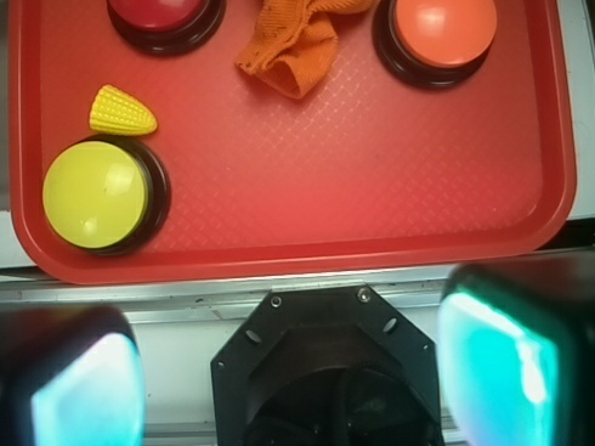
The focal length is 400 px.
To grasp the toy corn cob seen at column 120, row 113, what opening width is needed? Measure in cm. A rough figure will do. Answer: 3 cm.
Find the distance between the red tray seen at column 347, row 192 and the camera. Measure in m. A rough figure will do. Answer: 0.30 m.
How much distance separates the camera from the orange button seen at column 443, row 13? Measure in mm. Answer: 260 mm.
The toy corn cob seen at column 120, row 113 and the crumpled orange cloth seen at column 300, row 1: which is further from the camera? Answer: The toy corn cob.
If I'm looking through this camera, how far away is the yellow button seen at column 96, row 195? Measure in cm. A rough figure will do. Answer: 25 cm.
